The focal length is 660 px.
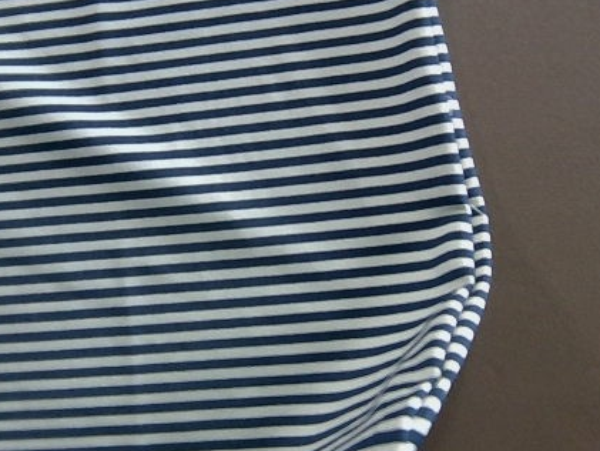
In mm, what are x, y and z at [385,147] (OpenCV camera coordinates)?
(30, -28, 232)

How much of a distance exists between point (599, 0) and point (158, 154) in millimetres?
162

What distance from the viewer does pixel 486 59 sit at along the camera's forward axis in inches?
8.71

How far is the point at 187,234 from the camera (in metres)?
0.235

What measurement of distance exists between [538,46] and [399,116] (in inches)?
2.05

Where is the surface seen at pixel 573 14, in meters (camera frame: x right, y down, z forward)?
(0.093, -0.071, 0.218)

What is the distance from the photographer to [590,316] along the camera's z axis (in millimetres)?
212

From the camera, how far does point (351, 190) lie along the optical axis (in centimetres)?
23.2

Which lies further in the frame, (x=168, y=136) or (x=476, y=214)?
(x=168, y=136)

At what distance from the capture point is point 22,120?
9.66 inches

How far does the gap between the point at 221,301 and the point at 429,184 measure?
0.271 ft

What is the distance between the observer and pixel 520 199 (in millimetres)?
217

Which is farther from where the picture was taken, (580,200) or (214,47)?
(214,47)

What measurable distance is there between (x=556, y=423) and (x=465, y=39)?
131mm

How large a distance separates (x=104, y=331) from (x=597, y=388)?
0.546 ft

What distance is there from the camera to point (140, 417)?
8.93 inches

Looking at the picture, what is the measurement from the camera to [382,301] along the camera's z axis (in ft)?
0.719

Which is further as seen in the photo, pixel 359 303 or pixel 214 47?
pixel 214 47

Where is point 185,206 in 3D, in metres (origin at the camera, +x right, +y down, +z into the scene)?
(-0.040, -0.007, 0.234)

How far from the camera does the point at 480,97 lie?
22.1 centimetres

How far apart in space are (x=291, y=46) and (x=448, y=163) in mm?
73
